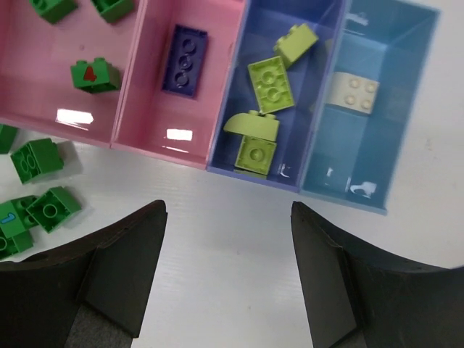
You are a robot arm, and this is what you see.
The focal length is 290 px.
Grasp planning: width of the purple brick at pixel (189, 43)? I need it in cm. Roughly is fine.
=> 3
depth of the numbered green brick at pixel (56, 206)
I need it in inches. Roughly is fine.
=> 11
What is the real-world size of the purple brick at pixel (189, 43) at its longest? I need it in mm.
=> 61
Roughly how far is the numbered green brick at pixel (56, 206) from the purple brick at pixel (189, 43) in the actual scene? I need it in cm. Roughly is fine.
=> 20
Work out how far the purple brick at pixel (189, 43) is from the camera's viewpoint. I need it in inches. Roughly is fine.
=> 11
